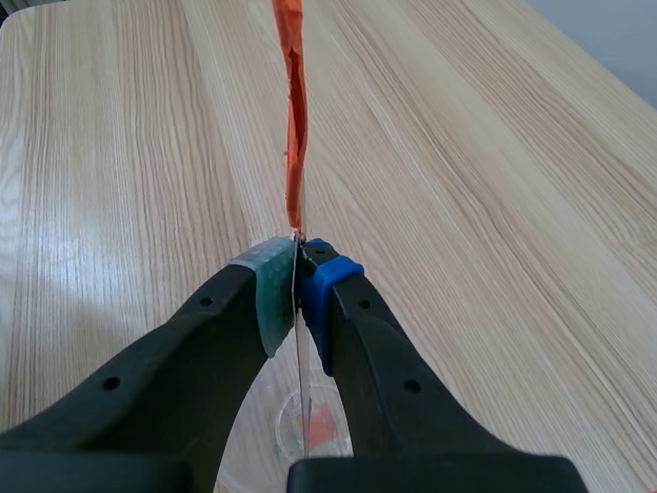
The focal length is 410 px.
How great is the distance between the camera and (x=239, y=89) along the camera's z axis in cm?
41.2

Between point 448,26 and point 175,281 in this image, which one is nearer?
point 175,281

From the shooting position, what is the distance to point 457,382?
25.3 cm

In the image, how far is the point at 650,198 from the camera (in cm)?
32.8

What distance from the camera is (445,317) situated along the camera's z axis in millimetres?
277

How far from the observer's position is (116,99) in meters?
0.41

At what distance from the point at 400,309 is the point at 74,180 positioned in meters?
0.29

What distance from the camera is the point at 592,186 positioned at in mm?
336

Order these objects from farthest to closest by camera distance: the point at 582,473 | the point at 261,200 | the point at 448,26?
the point at 448,26 > the point at 261,200 > the point at 582,473

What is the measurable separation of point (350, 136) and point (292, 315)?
0.28m

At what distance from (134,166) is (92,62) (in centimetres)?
17.3

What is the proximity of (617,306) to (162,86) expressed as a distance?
44.2cm

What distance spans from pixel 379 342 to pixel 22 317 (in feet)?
1.00

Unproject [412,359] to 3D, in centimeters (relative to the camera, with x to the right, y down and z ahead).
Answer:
(1.5, 2.0, 7.3)

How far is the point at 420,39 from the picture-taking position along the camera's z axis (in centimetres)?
45.3

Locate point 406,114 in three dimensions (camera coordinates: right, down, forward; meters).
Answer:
(0.074, -0.125, 0.388)

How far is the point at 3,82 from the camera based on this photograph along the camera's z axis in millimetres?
421

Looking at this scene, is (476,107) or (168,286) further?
(476,107)

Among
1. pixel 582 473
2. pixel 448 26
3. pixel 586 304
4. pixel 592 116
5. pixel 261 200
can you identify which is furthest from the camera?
pixel 448 26

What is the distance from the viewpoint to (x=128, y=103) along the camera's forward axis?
403 mm

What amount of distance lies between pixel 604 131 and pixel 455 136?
14.1 centimetres

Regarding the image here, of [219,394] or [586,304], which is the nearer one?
[219,394]

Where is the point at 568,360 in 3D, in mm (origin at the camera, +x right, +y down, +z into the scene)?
(154, 73, 259)
